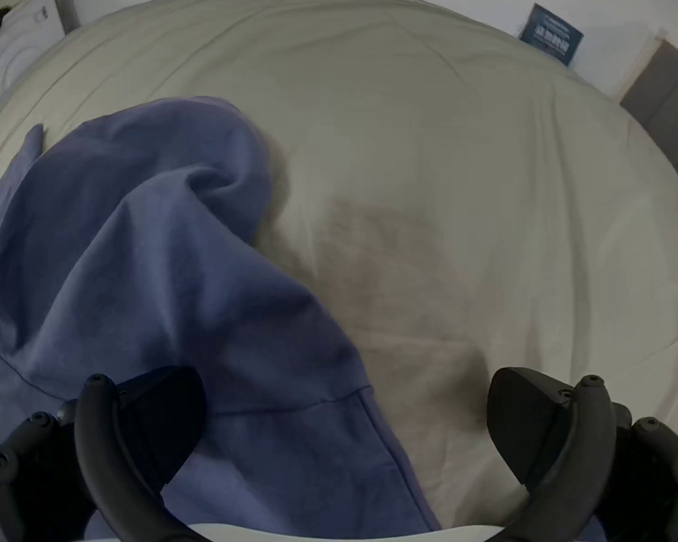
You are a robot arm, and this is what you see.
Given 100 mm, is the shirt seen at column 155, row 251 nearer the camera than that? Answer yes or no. yes
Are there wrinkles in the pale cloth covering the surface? Yes, the pale cloth has visible wrinkles.
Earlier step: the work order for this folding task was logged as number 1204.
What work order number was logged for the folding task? The work order number logged was 1204.
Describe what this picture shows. A rumpled blue piece of fabric lies on a surface covered with a pale beige cloth, with two black gripper fingers in the foreground.
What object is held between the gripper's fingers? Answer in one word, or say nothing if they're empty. Nothing
